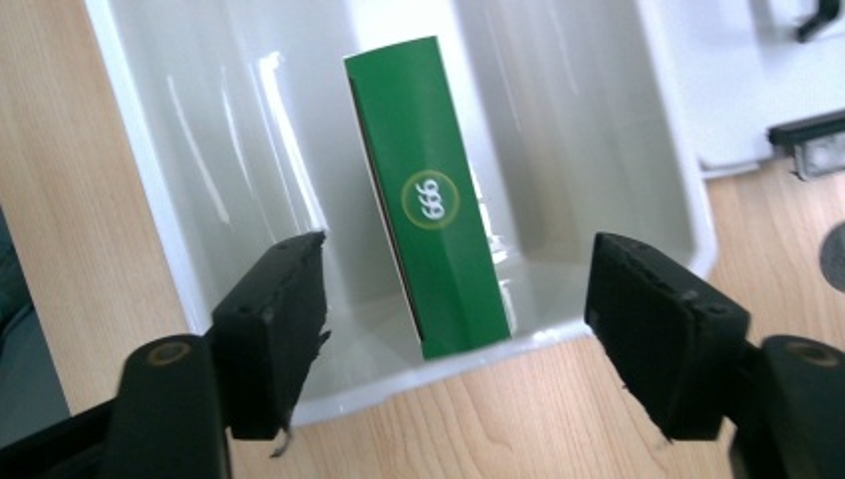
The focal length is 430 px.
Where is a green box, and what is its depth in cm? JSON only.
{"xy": [397, 74], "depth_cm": 12.9}
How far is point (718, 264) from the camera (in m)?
0.281
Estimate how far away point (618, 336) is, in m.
0.089
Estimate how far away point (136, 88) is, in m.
0.139
